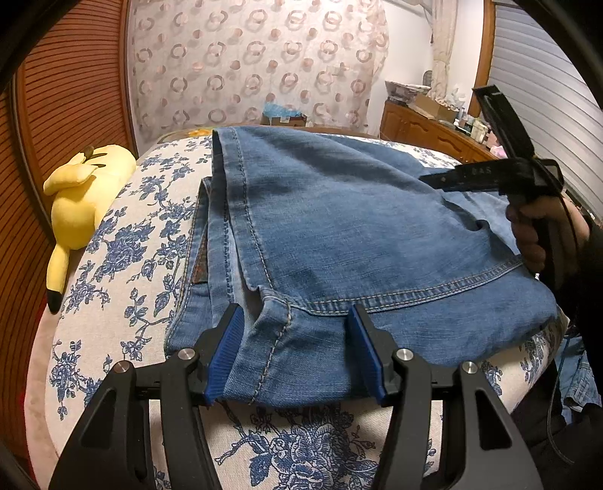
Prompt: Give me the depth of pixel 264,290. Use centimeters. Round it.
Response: 11 cm

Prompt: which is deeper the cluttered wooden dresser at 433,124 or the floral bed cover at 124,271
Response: The cluttered wooden dresser

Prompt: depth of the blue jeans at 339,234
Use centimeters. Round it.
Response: 14 cm

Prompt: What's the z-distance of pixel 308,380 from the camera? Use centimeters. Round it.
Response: 9 cm

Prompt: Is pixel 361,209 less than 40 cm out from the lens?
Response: Yes

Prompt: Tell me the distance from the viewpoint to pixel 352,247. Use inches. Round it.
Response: 5 in

